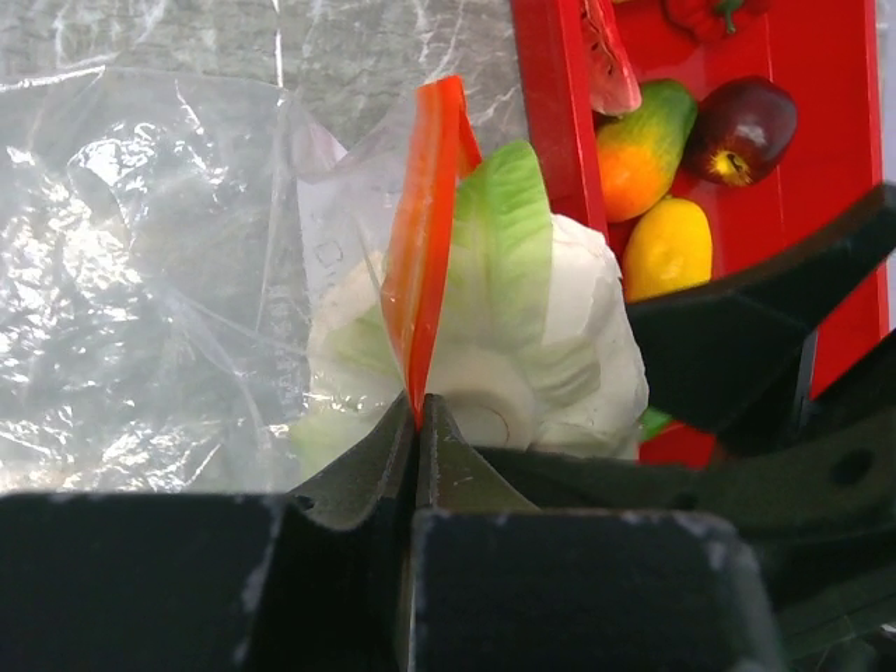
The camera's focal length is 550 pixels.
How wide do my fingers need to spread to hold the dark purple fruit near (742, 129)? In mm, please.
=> 66 mm
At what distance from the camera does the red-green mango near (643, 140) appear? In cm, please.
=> 35.5 cm
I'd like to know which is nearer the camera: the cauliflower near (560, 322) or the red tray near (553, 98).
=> the cauliflower
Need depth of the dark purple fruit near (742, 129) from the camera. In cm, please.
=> 38.2 cm
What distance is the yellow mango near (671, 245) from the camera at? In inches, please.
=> 15.0 in
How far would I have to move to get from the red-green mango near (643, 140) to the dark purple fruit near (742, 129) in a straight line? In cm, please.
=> 8.6 cm
